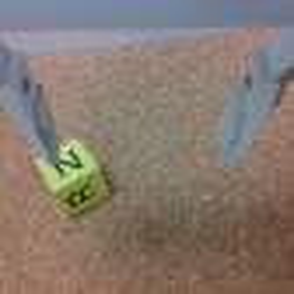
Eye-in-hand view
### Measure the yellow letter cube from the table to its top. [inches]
1.4

